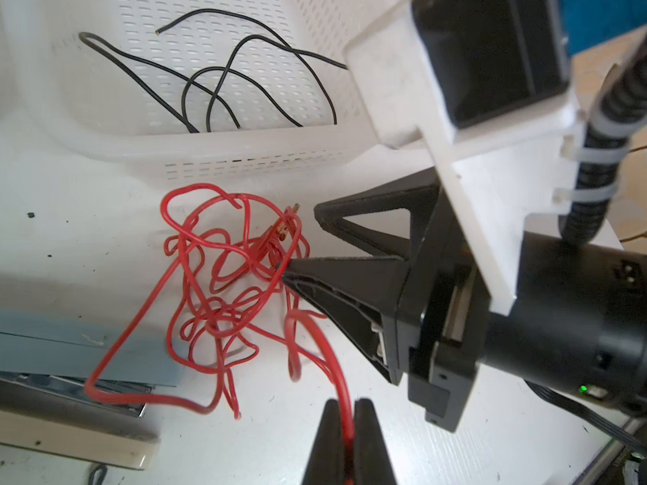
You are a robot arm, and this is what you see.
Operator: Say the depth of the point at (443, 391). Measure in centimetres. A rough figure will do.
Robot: 10 cm.
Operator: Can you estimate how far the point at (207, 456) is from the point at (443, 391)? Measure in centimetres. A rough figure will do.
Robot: Close to 19 cm.
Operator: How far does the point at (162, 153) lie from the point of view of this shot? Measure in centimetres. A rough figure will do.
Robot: The depth is 16 cm.
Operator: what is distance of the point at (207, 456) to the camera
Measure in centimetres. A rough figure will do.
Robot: It's roughly 21 cm from the lens.
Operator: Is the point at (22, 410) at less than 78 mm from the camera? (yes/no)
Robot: no
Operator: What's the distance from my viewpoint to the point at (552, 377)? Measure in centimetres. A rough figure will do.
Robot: I'd say 10 cm.
